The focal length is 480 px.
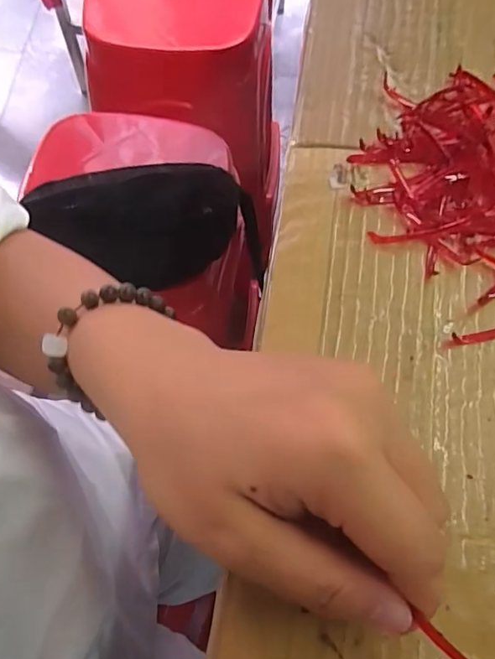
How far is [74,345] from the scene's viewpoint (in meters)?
0.20

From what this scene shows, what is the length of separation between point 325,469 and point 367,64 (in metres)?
0.23

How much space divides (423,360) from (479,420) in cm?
3.2

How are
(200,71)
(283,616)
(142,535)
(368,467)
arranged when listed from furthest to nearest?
(200,71) > (142,535) > (283,616) > (368,467)

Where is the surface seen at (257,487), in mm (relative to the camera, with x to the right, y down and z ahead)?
(3, 43, 123)

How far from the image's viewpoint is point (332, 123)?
26.1 cm

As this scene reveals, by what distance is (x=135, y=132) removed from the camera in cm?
70.3

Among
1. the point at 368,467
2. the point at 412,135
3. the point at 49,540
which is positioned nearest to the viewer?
the point at 368,467

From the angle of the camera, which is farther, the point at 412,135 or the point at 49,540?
the point at 412,135

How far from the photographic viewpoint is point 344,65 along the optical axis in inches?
11.04

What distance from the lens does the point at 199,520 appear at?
12.9 centimetres

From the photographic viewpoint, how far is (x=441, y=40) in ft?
0.93

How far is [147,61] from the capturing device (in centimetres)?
80.6

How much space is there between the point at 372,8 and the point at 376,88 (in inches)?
2.16

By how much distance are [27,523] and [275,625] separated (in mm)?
128

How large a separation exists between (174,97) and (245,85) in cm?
11.4

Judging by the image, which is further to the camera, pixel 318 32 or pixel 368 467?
pixel 318 32

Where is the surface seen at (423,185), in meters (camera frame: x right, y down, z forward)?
(0.079, -0.061, 0.237)

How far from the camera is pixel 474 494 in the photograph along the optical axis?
17.8 cm

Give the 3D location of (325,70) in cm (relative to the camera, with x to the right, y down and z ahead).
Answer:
(3.9, -12.7, 27.7)

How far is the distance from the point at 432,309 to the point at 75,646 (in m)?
0.25

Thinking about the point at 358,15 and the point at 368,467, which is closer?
the point at 368,467

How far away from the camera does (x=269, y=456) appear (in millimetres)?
121
